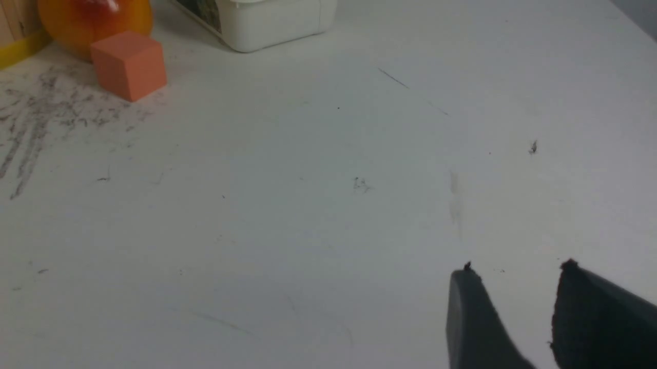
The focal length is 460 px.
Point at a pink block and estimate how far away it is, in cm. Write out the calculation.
Location: (128, 67)
Edge pixels: (97, 77), (163, 55)
Size in pixels = √((163 - 97)² + (77 - 55)²) = 70 px
Actual size ≈ 5.0 cm
Distance = focal length · actual size / size in pixels = 460 · 5.0 / 70 = 32.9 cm
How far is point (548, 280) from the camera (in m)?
0.271
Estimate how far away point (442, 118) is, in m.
0.377
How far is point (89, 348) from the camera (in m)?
0.214
